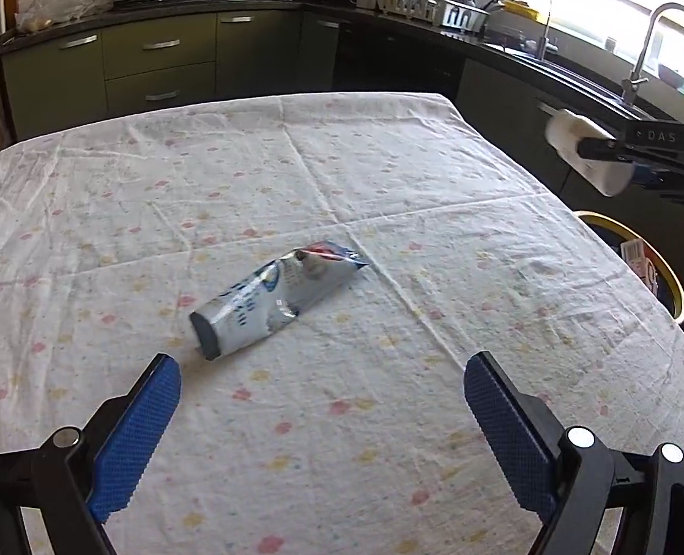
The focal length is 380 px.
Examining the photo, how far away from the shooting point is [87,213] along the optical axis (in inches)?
9.88

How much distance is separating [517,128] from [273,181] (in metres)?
0.810

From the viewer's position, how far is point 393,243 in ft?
0.907

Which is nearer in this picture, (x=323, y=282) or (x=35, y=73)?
(x=323, y=282)

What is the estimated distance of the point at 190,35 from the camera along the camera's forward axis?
1142mm

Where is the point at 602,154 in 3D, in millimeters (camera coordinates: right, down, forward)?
(209, -93, 234)

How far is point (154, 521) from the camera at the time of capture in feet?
0.396

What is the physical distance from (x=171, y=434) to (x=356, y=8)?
5.218 feet

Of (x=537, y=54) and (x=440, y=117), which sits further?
(x=537, y=54)

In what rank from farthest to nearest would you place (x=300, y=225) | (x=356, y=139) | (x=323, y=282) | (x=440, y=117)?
(x=440, y=117)
(x=356, y=139)
(x=300, y=225)
(x=323, y=282)

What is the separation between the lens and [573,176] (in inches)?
30.58

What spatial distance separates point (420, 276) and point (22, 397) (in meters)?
0.260

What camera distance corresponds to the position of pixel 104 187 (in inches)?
10.92

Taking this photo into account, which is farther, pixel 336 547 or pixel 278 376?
pixel 278 376

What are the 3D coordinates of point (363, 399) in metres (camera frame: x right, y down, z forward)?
(0.011, 0.062, 0.184)

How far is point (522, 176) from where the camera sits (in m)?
0.413

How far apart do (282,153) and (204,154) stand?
0.079m

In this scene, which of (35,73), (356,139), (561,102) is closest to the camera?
(356,139)

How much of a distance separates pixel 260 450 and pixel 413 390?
0.085 m

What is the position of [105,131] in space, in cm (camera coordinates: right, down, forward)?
(-24.6, -15.2, 31.5)

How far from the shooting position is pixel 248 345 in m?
0.196

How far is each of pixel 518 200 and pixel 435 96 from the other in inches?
9.64

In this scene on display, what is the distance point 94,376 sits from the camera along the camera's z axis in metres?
0.162
